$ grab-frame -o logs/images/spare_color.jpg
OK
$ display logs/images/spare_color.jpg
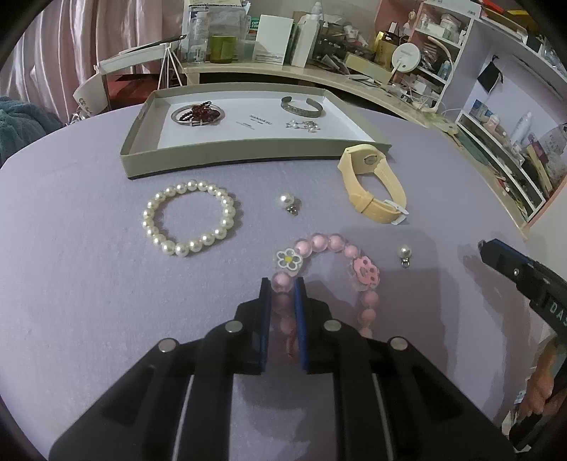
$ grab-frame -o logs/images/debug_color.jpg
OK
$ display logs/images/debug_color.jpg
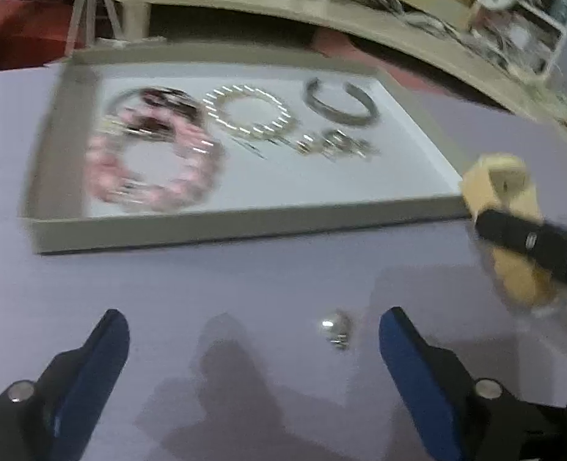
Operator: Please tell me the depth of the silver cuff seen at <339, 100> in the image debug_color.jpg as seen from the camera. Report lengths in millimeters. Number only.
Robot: 331
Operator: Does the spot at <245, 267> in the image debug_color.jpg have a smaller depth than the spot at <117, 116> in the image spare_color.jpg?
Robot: yes
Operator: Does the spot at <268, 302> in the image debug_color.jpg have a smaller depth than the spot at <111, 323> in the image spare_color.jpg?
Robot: no
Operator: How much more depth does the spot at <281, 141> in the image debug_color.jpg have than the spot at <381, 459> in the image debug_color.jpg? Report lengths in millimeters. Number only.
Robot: 128
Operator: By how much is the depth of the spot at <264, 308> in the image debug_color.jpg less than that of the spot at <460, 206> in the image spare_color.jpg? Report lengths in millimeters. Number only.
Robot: 73
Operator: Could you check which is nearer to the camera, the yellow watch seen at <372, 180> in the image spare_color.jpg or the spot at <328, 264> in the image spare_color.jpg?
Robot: spot at <328, 264> in the image spare_color.jpg
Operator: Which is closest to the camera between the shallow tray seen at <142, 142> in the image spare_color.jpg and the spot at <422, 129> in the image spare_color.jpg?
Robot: shallow tray seen at <142, 142> in the image spare_color.jpg
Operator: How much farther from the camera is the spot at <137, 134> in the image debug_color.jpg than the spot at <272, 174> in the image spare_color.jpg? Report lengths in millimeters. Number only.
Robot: 34
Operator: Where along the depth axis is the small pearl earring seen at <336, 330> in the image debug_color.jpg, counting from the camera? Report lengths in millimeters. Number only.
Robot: 172
